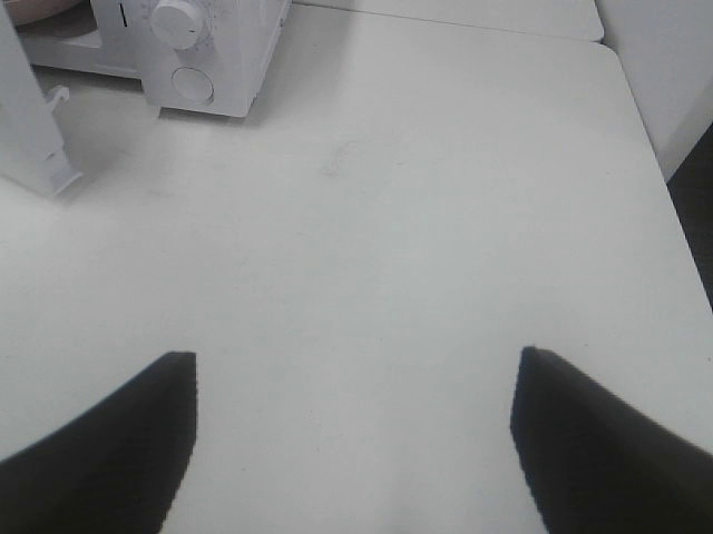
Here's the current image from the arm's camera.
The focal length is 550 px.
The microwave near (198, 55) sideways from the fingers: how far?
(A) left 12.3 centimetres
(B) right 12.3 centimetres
(A)
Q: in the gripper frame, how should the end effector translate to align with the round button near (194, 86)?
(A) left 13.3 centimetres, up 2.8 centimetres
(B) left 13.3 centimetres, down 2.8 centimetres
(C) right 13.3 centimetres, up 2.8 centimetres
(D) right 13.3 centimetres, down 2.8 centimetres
(A)
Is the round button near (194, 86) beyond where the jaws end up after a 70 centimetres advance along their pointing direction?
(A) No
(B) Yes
(A)
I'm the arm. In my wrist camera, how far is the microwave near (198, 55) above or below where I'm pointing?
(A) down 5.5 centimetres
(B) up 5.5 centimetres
(B)
